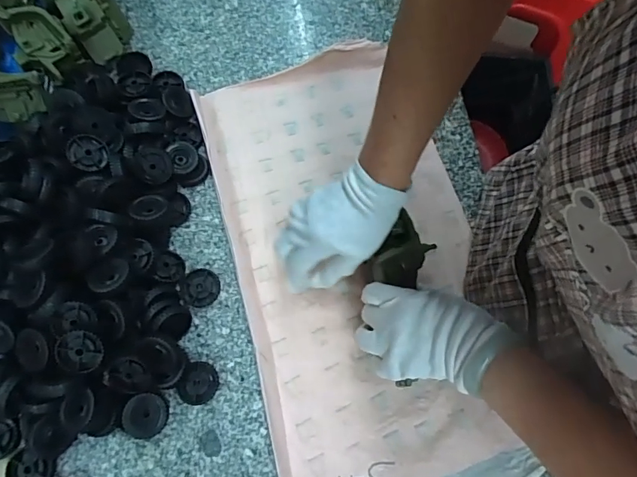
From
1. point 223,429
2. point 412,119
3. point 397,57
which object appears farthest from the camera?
point 223,429

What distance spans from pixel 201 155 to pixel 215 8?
25.1 cm

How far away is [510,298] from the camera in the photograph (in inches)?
15.71

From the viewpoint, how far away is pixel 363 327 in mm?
456

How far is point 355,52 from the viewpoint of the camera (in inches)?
23.44

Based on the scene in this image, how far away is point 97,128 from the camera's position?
0.518 meters

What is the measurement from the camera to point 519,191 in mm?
429

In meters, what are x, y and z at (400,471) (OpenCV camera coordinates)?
(0.086, 0.245, 0.453)

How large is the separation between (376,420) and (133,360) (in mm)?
265

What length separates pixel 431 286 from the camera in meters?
0.514

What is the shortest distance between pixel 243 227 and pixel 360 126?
0.686ft

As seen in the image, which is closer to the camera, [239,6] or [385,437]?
[385,437]

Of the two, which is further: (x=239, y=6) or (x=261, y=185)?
(x=239, y=6)

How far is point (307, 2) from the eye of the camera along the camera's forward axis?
0.661 metres

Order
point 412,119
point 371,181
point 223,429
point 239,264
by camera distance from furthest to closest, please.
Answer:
point 239,264 > point 223,429 > point 371,181 > point 412,119

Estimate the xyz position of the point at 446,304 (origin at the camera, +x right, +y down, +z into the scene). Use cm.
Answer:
(11.8, 6.1, 39.7)

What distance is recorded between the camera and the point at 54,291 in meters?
0.426

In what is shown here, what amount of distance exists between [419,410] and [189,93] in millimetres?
481

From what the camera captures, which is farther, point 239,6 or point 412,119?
point 239,6

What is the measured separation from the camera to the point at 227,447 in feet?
1.501

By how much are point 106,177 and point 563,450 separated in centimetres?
50.1

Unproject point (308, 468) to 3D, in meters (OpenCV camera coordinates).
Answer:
(-0.010, 0.240, 0.451)

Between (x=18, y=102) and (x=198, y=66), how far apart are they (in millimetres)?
226
